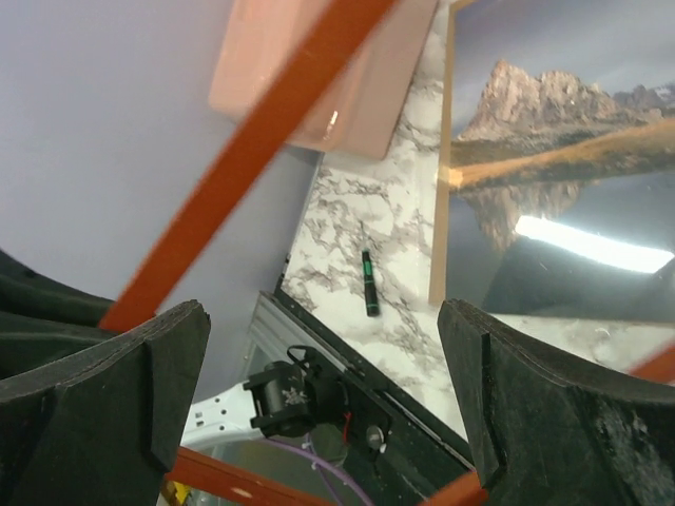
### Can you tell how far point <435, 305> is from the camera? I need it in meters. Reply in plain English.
Relative to the camera, point <435, 305> sits at a depth of 0.509m.

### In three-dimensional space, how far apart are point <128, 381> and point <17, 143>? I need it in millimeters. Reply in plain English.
The vector from point <128, 381> to point <17, 143> has a length of 580mm.

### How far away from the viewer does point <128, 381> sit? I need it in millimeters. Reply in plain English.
The camera is separated from point <128, 381> by 93mm.

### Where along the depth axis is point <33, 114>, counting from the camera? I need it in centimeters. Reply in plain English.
In camera coordinates, point <33, 114> has a depth of 51.8cm.

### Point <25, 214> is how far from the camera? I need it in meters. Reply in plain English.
The estimated depth of point <25, 214> from the camera is 0.544m.

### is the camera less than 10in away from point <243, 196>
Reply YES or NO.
YES.

